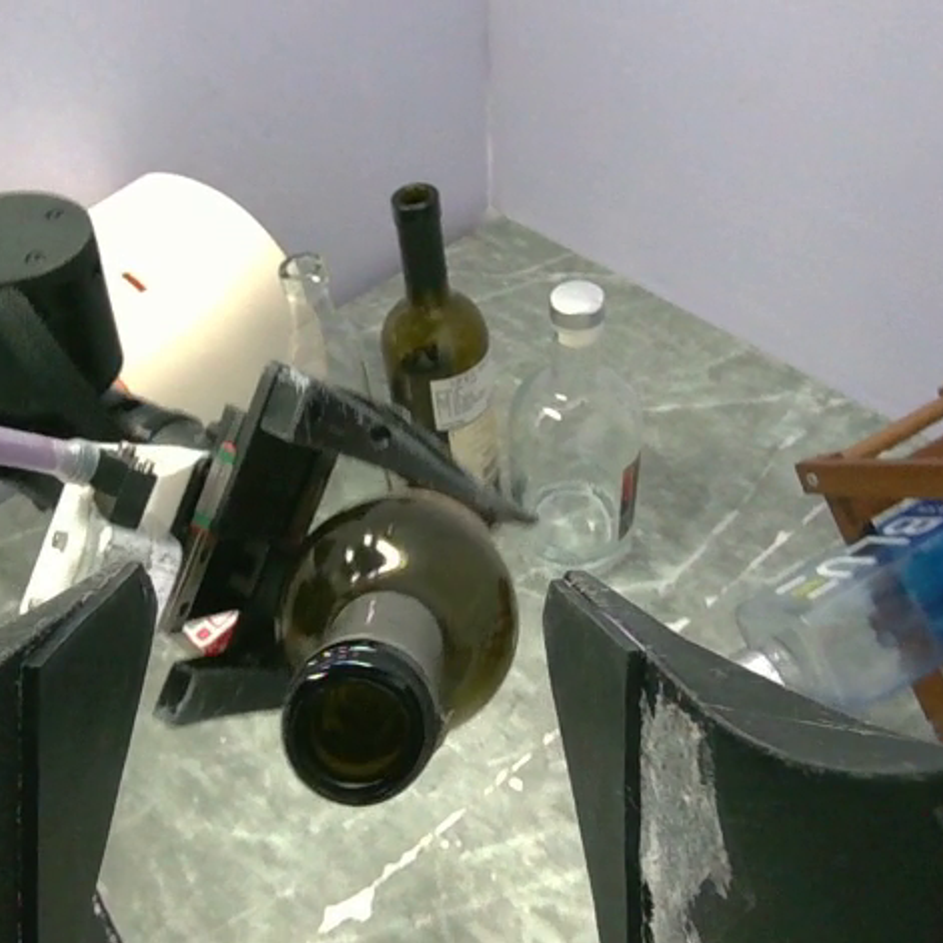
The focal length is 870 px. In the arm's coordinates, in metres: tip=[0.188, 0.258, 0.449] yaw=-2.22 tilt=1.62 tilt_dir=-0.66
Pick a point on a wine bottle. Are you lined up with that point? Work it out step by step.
Wine bottle: at (435, 339)
Spot straight below the gripper: (367, 641)
Error right in the picture ~ 0.005 m
Error up in the picture ~ 0.368 m
Picture right, in the arm's axes = (cos(yaw), sin(yaw)) = (cos(-2.22), sin(-2.22)) = (-0.605, -0.797)
Picture up, in the arm's axes = (-sin(yaw), cos(yaw)) = (0.797, -0.605)
Move = error right * picture right + error up * picture up = 0.005 * (-0.605, -0.797) + 0.368 * (0.797, -0.605) = (0.290, -0.227) m
Goal = tip + move = (0.188, 0.258) + (0.290, -0.227) = (0.478, 0.031) m
Distance to move = sqrt(0.290**2 + (-0.227)**2) = 0.368 m
Lined up (within 0.02 m)? 0.368 >= 0.02, so no
